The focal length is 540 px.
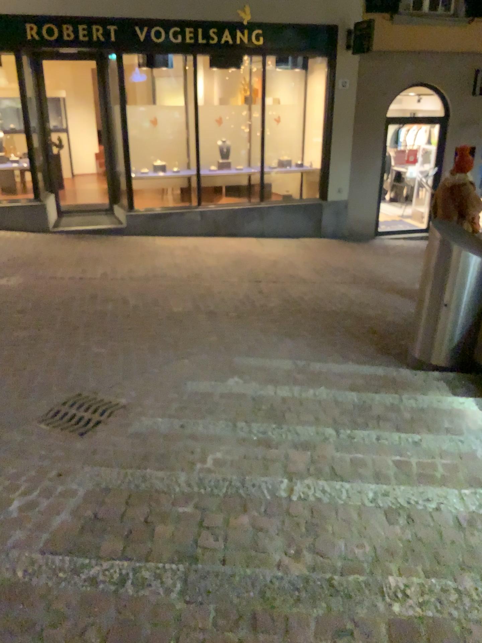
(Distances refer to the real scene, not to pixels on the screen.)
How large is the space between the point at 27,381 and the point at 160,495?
64.5 inches

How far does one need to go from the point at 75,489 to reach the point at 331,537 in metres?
1.14

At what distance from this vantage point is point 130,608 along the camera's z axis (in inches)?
67.9

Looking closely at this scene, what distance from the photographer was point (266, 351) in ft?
14.7

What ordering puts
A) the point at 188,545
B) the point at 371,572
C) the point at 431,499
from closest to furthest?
the point at 371,572 → the point at 188,545 → the point at 431,499

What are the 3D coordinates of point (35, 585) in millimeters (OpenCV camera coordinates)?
(-697, 921, 1836)

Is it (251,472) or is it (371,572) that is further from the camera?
(251,472)

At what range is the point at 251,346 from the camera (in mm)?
4570

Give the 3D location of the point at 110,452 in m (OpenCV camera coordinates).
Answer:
(-0.67, 0.71, 2.77)

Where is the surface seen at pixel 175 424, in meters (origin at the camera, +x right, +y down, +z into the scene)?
(-0.37, 0.63, 3.11)

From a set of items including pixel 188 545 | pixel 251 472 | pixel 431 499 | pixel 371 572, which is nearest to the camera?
pixel 371 572

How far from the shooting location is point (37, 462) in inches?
104

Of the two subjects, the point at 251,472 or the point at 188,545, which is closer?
the point at 188,545

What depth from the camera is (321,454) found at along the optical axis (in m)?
2.74

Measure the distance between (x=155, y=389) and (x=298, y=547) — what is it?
182 cm

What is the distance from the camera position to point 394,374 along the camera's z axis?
4086 millimetres

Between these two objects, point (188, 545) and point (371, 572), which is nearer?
point (371, 572)

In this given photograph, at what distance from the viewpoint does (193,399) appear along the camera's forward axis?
348 cm

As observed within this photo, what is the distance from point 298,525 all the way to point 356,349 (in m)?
2.69

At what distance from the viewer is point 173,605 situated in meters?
1.73

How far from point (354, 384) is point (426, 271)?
1.12 m

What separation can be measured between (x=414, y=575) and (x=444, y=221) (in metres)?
2.78

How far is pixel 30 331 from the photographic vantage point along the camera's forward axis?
4453 mm
